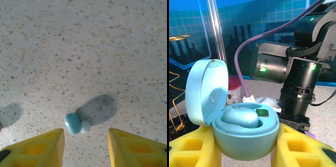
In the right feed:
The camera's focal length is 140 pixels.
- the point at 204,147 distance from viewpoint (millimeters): 63
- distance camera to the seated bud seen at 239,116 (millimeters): 78
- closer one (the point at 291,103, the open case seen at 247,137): open case seen at 247,137
